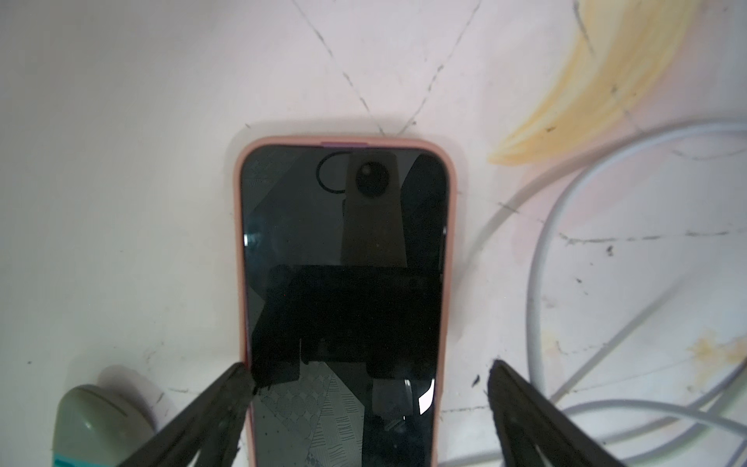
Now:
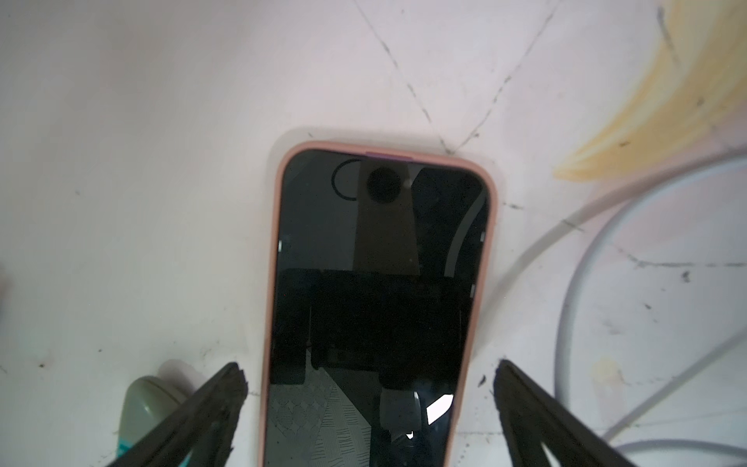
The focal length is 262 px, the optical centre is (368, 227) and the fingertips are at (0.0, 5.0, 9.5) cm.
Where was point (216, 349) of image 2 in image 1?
[160, 351]
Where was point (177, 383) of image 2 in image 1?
[119, 390]
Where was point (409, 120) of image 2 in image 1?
[347, 109]
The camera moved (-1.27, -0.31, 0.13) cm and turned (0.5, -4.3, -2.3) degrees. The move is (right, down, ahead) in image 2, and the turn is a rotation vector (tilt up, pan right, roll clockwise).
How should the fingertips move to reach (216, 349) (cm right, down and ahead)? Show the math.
In image 1: (160, 351)
Lens distortion: small
Corrected for the turn = (160, 351) rotated by (-0.5, 4.3, 2.3) degrees = (185, 339)
Disparity in x = 185 - 216 = -31 px
Pixels from centre = 185 - 368 = -183 px
Depth = (focal length * move right - pixels from centre * move ahead) / disparity = (262 * (-1.27) - (-183) * 0.13) / (-31) = (-332.74 - (-23.79)) / (-31) = -308.95 / (-31) = 10.0 cm
Right of the camera ≈ -5.8 cm
Down from the camera ≈ 4.4 cm
Offset = (right, down, depth) - fingertips = (-5.8, 4.4, 10.0) - (0.0, 5.0, 9.5) = (-5.8, -0.6, 0.5) cm
Is that point where the fingertips would close? no
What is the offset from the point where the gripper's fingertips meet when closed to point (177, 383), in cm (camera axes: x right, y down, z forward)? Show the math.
In image 1: (119, 390)
Lens distortion: small
Corrected for the turn = (119, 390) rotated by (-0.5, 4.3, 2.3) degrees = (147, 373)
Disparity in x = 147 - 177 = -30 px
Pixels from centre = 147 - 368 = -221 px
Depth = (focal length * move right - pixels from centre * move ahead) / disparity = (262 * (-1.27) - (-221) * 0.13) / (-30) = (-332.74 - (-28.73)) / (-30) = -304.01 / (-30) = 10.1 cm
Right of the camera ≈ -7.4 cm
Down from the camera ≈ 5.6 cm
Offset = (right, down, depth) - fingertips = (-7.4, 5.6, 10.1) - (0.0, 5.0, 9.5) = (-7.4, 0.6, 0.6) cm
Is that point where the fingertips would close? no
